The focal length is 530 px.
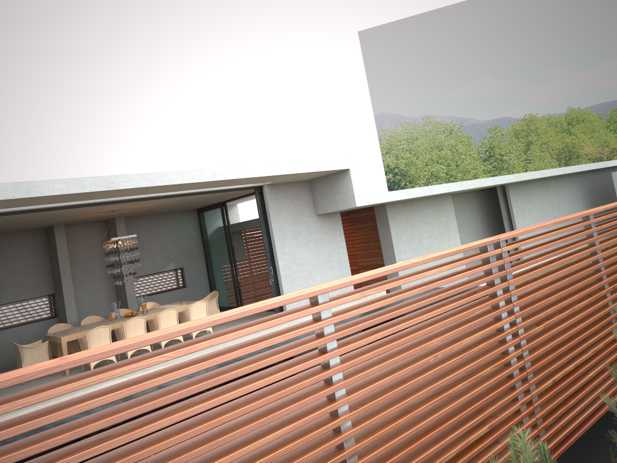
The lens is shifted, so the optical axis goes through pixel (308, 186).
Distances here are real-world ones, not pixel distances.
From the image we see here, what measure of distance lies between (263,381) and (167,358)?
518 mm

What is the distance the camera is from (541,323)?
436 cm

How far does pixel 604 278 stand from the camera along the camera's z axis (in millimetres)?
5273

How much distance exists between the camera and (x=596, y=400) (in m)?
4.74

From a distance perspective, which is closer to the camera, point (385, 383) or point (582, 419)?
point (385, 383)

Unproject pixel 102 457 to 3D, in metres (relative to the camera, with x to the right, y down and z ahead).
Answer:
(-0.83, 1.09, 2.15)

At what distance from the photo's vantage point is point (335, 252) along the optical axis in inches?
547

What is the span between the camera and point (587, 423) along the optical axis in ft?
14.8

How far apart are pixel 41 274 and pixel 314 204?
7.29 m

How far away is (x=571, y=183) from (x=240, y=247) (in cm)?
1530

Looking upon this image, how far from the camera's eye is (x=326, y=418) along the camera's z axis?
9.35 feet

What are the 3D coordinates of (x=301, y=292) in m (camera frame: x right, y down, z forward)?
(-0.04, 0.57, 2.85)

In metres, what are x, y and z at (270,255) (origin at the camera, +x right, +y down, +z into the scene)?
(-0.91, 1.65, 12.85)

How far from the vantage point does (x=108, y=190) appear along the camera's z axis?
8935mm

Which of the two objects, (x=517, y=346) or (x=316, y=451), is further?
(x=517, y=346)

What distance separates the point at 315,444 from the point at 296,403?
28 cm

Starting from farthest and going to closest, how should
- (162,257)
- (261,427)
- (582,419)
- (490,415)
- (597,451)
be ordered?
(162,257)
(597,451)
(582,419)
(490,415)
(261,427)

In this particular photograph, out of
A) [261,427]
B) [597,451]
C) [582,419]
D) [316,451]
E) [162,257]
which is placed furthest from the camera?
[162,257]

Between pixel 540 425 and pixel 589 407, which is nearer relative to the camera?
pixel 540 425

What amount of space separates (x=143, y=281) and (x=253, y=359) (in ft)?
45.5

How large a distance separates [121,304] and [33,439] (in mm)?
13522

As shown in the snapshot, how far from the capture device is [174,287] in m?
16.2

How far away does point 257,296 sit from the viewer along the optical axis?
18.3 m
